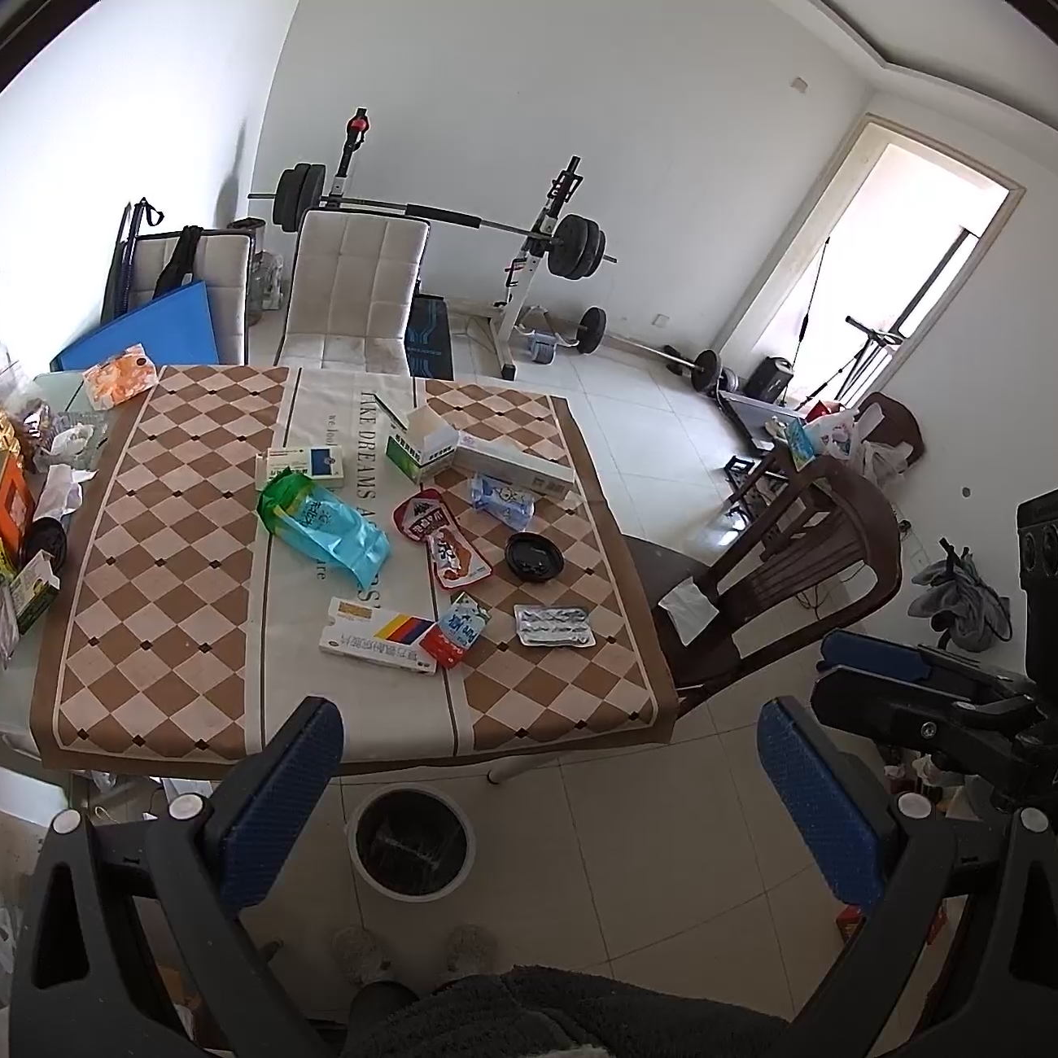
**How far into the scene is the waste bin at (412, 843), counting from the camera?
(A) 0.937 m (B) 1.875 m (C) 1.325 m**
(A)

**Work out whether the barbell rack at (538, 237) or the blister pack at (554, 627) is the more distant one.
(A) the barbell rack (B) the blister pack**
(A)

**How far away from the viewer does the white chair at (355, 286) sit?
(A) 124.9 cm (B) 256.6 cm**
(A)

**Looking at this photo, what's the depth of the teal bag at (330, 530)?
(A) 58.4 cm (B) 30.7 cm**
(A)

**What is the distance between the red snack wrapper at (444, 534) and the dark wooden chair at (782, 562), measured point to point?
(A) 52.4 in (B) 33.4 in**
(B)

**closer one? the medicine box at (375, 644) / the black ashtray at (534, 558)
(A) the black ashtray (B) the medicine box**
(B)

